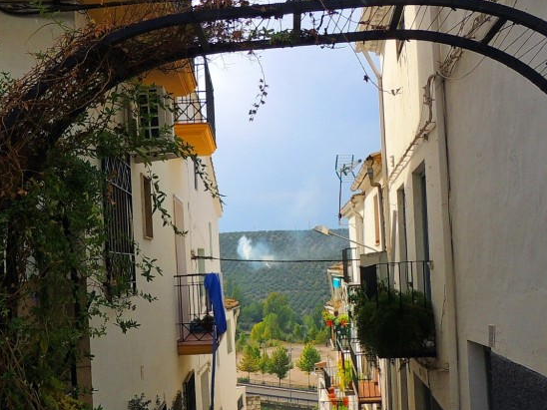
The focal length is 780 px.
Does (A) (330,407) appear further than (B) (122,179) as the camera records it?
Yes

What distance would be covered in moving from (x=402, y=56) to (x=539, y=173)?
216 inches

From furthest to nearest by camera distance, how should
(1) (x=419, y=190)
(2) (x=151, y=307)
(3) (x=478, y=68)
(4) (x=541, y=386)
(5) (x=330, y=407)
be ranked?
(5) (x=330, y=407)
(1) (x=419, y=190)
(2) (x=151, y=307)
(3) (x=478, y=68)
(4) (x=541, y=386)

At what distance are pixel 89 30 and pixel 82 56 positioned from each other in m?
0.19

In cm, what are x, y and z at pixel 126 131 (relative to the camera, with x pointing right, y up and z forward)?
(-76, 38, 405)

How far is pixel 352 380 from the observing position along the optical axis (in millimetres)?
17868

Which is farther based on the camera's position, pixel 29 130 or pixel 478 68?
pixel 478 68

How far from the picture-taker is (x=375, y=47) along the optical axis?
43.0 ft

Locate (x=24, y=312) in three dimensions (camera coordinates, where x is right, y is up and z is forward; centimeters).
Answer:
(-142, -61, 436)

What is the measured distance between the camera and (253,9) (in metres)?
3.73

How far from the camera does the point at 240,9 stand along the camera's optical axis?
3.70m

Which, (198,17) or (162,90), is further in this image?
(162,90)

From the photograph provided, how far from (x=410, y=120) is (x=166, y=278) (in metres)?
3.70

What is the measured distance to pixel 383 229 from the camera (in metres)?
13.9

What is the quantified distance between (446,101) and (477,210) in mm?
1539

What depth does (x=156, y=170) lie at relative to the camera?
10.4 meters

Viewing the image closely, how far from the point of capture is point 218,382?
1651 cm

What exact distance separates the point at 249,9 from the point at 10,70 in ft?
8.04

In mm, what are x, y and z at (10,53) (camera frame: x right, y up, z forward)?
(-1837, 1056, 5463)

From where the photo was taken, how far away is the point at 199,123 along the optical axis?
10403mm

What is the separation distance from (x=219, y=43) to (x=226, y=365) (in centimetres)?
1491

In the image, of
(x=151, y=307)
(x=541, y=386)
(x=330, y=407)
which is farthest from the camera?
(x=330, y=407)

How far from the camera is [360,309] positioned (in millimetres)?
9145
